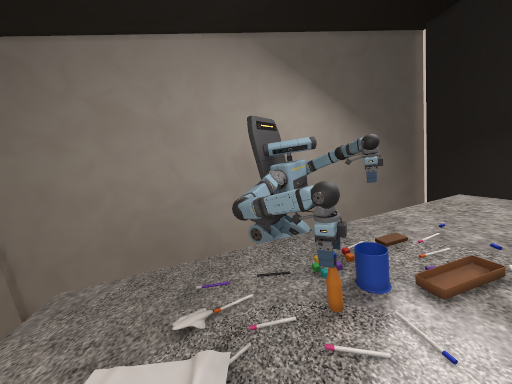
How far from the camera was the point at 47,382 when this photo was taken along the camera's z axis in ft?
1.649

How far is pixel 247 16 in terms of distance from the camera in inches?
73.22

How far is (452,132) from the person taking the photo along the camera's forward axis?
2.386 metres

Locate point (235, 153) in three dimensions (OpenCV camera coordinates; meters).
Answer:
(-0.236, -0.444, 2.228)

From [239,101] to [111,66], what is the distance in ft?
4.125

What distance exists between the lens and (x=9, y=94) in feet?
5.621

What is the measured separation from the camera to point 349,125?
8.257 ft

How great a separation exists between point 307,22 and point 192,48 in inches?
49.61

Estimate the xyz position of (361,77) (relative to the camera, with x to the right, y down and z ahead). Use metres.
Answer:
(1.348, -1.463, 2.470)

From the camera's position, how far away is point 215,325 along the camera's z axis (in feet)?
1.970

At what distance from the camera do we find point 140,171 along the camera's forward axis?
202.8cm

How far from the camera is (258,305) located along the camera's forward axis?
0.655 metres

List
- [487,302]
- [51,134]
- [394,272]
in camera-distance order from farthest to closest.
[51,134] > [394,272] > [487,302]

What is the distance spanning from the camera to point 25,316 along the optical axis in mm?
1955

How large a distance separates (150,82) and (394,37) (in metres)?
3.048

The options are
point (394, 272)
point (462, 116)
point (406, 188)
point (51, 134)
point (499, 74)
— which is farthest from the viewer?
point (406, 188)

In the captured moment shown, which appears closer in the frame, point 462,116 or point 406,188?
point 462,116

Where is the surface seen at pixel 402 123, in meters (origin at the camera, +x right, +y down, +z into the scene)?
(2.047, -0.957, 2.701)

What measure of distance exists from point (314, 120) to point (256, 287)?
219.6 cm

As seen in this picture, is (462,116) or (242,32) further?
(462,116)

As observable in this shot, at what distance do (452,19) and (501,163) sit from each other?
1704 millimetres

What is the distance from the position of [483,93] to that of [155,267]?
4047mm

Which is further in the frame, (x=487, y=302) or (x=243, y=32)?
(x=243, y=32)
